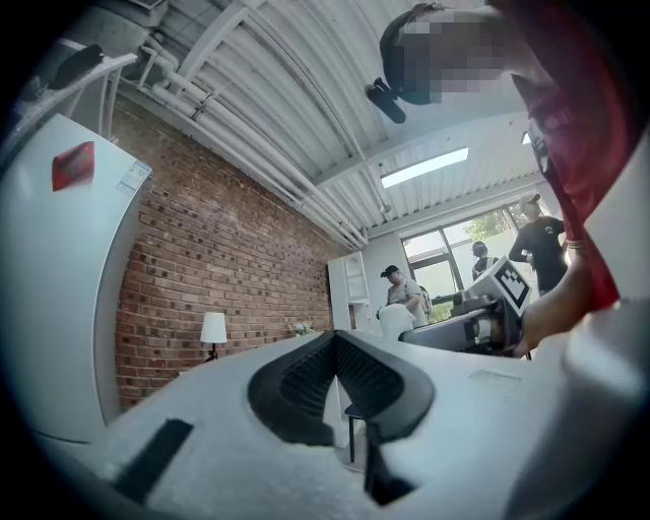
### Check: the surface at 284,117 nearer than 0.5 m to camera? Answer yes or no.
no

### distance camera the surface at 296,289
1.66 m

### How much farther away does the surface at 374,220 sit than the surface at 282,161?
1.74 m

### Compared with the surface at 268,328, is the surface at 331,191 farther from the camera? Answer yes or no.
yes

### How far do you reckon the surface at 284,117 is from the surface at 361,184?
1.38 m

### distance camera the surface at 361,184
2.16 m

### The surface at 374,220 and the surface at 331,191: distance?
1.27 m

